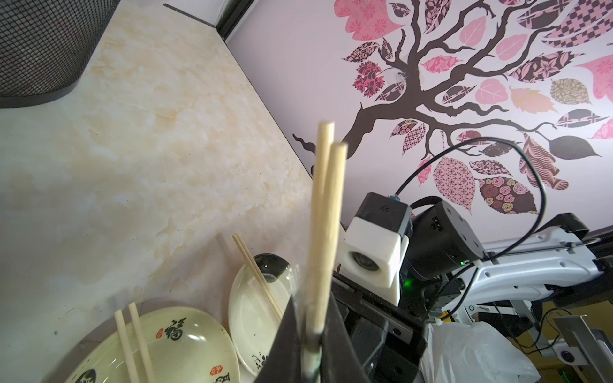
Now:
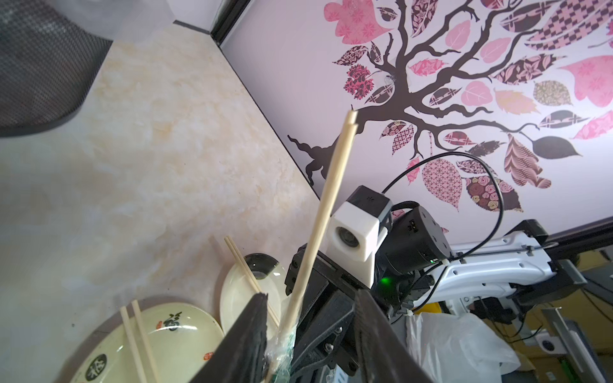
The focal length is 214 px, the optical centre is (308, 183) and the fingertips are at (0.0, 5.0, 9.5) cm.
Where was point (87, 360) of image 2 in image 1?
[72, 377]
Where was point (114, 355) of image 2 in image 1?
[105, 371]
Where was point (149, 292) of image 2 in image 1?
[149, 294]
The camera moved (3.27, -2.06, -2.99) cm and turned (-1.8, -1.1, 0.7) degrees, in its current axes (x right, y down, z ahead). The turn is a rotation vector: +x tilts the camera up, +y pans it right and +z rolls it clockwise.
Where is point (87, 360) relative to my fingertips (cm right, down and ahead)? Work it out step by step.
Same point in image 1: (72, 377)
Lens distortion: small
With the camera's turn undone = (72, 377) rotated by (1.8, 1.1, -0.7) degrees = (89, 364)
Parallax in y = 364 - 360 = 4 px, too small to triangulate
Depth by eye ≈ 19.0 cm
Right of the camera ≈ -19.7 cm
Down from the camera ≈ 14.7 cm
From the fingertips = (right, down, depth) - fingertips = (-19.7, 14.7, 19.0) - (0.0, 5.0, 9.5) = (-19.7, 9.7, 9.5) cm
Between the fingers? no
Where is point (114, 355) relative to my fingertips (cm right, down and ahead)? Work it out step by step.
Same point in image 1: (105, 371)
Lens distortion: small
With the camera's turn undone = (105, 371) rotated by (1.8, 1.1, -0.7) degrees = (120, 359)
Parallax in x = 120 - 114 = 6 px, too small to triangulate
Depth by eye ≈ 21.2 cm
Right of the camera ≈ -19.3 cm
Down from the camera ≈ 16.0 cm
From the fingertips = (right, down, depth) - fingertips = (-19.3, 16.0, 21.2) - (0.0, 5.0, 9.5) = (-19.3, 11.0, 11.7) cm
Between the fingers? no
